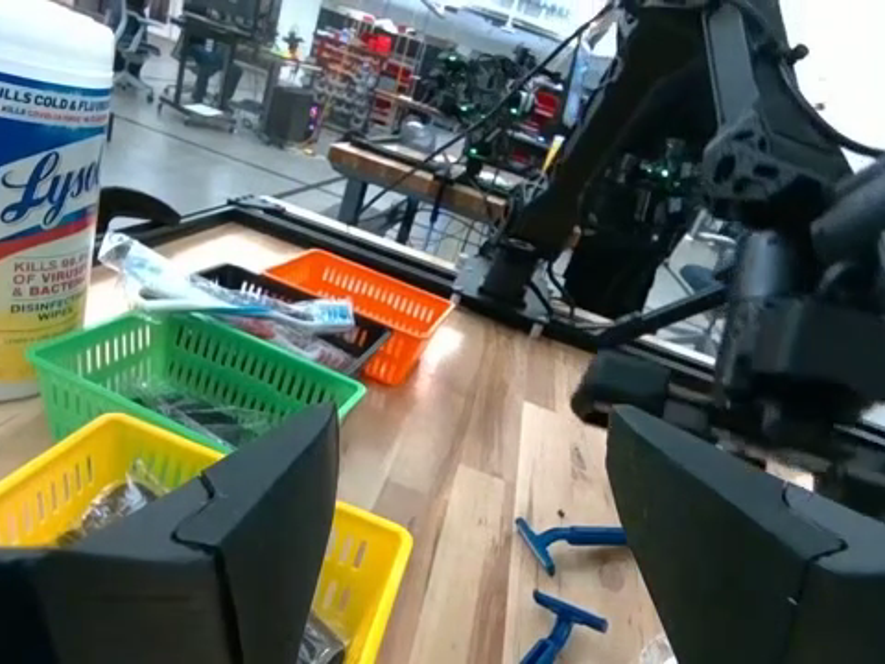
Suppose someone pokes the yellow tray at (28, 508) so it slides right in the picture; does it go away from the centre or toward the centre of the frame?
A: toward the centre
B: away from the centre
A

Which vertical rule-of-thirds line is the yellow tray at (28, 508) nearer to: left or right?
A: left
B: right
A

